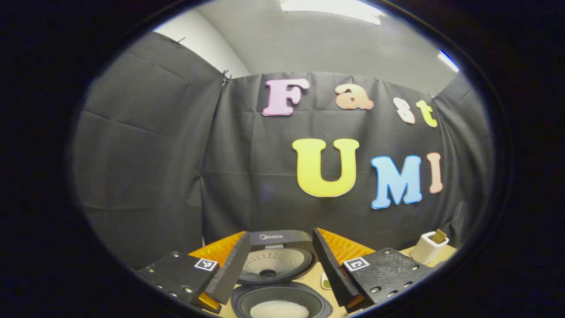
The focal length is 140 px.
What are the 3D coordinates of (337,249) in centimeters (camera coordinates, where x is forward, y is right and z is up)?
(9.3, 4.8, -8.8)

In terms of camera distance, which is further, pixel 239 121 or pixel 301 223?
pixel 239 121

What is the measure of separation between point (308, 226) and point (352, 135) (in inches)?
23.90

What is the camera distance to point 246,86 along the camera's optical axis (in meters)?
0.901

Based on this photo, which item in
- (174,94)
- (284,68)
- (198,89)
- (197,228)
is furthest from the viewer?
(284,68)

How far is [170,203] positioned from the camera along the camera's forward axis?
50.7 cm

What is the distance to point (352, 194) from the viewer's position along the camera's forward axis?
64.5 centimetres

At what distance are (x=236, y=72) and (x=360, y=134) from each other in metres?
2.179

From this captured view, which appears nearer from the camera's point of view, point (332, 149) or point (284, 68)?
point (332, 149)

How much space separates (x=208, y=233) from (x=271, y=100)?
3.470 feet

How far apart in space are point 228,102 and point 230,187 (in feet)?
2.178

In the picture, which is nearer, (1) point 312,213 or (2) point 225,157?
(1) point 312,213

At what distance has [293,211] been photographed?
2.204 ft

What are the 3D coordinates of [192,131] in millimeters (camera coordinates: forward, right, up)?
(690, -529, 191)

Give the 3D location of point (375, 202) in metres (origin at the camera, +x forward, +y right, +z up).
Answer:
(0.608, 0.499, -0.259)

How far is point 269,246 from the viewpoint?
8.20 inches

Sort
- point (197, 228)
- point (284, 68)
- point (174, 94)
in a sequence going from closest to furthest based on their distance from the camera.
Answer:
1. point (174, 94)
2. point (197, 228)
3. point (284, 68)

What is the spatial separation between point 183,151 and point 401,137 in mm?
1282

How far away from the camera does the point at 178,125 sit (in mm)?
588

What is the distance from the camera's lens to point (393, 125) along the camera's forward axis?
2.164ft

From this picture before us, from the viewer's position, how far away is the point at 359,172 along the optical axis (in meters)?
0.661

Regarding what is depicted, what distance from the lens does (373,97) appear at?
724mm

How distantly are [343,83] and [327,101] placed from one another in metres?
0.257
